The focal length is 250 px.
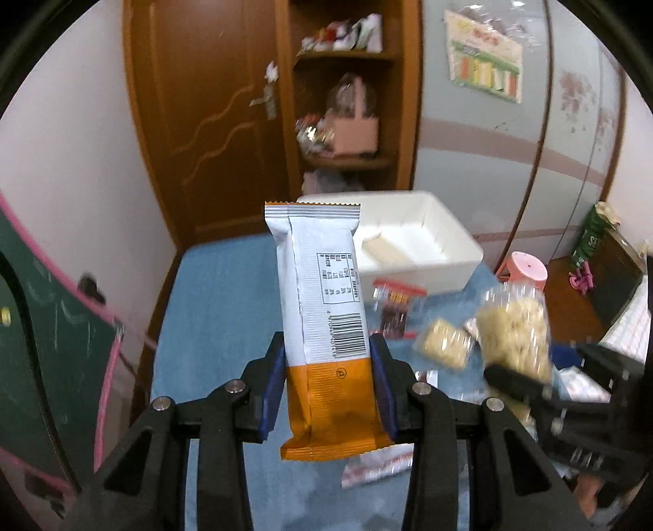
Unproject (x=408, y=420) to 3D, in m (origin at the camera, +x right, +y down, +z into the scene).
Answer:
(0.026, 0.045, 0.066)

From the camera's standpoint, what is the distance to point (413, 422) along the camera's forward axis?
65mm

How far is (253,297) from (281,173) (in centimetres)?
113.1

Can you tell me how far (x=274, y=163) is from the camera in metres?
1.31

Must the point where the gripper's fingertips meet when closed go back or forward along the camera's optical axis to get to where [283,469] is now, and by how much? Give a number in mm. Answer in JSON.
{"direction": "forward", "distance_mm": 102}

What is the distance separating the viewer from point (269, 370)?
0.09m

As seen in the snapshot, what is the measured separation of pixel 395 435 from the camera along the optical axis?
0.06 meters

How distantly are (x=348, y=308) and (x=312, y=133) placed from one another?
117.5cm

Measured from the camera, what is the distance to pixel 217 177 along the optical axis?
1.30 metres

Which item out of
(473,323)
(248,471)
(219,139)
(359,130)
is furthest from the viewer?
(219,139)

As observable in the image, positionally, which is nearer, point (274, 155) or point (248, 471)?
point (248, 471)

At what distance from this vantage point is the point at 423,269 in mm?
360

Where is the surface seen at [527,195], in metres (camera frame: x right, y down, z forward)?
(1.070, -0.431, 0.944)

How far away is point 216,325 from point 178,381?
4.64 inches

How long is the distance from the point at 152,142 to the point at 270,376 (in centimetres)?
157.9

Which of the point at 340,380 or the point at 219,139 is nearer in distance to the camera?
the point at 340,380

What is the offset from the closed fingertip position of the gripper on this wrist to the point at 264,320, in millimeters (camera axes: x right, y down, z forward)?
(-97, 35, 269)

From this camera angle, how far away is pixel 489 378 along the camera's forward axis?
122 mm

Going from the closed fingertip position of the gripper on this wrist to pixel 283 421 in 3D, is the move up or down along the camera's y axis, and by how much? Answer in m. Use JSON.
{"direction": "down", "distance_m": 0.150}

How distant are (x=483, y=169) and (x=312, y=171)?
894 millimetres

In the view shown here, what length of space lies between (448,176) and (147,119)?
1559mm

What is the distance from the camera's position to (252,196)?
1424 millimetres

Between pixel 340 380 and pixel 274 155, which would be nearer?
pixel 340 380

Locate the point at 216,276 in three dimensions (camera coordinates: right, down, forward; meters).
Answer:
(-0.218, -0.001, 0.478)

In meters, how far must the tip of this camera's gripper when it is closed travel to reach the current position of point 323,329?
0.03

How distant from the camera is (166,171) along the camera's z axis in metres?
1.18

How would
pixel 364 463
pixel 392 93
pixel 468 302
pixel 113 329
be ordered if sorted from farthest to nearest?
pixel 392 93
pixel 113 329
pixel 468 302
pixel 364 463
